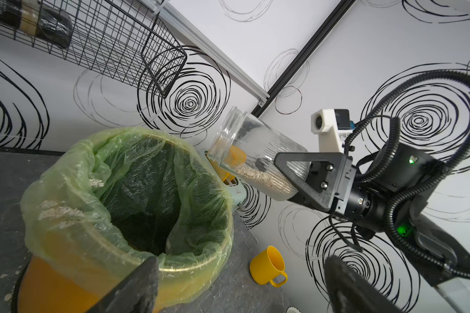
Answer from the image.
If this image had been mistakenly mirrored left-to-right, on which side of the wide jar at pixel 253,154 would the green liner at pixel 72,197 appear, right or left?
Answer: right
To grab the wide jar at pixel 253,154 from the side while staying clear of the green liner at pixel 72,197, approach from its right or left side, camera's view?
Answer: right
